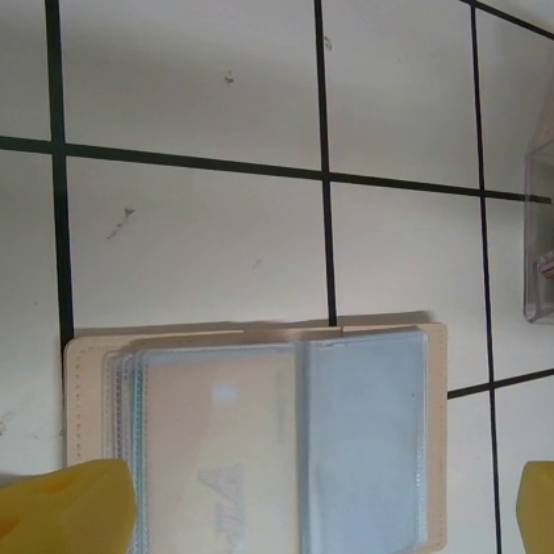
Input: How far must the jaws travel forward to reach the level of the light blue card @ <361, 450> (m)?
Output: The light blue card @ <361, 450> is 0.089 m ahead.
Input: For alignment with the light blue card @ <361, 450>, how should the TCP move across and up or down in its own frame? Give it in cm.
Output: In the gripper's frame, pointing the fingers straight at the light blue card @ <361, 450> calls for a shift of 1.5 cm to the right and 7.5 cm down.
